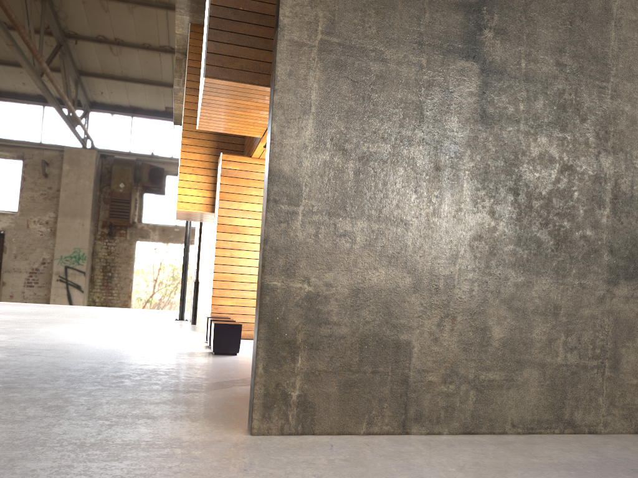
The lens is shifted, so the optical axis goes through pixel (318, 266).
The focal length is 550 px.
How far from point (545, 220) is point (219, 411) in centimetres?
246

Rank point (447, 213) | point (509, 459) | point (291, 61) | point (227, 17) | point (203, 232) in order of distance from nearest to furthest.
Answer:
point (509, 459) < point (291, 61) < point (447, 213) < point (227, 17) < point (203, 232)

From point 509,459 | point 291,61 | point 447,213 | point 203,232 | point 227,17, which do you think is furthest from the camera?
point 203,232

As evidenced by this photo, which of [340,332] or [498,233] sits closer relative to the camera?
[340,332]

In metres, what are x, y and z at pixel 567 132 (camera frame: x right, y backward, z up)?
(1.64, -3.64, 0.89)

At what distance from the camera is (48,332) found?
8.33 m

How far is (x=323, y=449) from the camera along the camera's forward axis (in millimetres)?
2870

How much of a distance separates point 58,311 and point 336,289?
13.0m

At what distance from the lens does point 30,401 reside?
3.58 m

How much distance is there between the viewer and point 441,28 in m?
3.44

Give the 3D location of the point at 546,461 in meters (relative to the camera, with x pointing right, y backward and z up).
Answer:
(1.19, -2.89, -1.02)

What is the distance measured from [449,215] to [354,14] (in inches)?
52.5

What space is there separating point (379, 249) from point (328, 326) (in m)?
0.55

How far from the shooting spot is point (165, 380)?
4.68 metres

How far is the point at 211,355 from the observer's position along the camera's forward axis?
6.73 meters

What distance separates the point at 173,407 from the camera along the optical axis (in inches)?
143

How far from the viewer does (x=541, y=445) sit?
3.22 m

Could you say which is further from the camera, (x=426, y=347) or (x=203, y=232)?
(x=203, y=232)

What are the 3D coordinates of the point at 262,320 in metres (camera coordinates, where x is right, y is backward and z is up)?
(-0.32, -3.09, -0.30)

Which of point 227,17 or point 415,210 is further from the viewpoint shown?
point 227,17

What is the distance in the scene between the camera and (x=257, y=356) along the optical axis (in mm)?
3073

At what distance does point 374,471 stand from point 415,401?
831 millimetres

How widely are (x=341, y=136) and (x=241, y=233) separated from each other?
6.15 m
